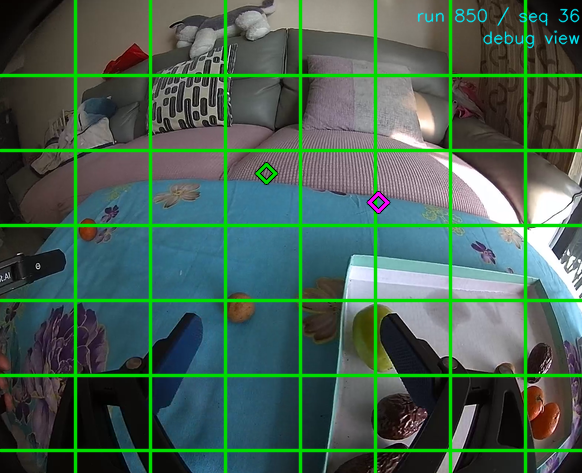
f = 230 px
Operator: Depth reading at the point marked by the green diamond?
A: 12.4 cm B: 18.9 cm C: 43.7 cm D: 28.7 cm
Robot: C
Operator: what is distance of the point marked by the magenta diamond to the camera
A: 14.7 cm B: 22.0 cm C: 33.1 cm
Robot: C
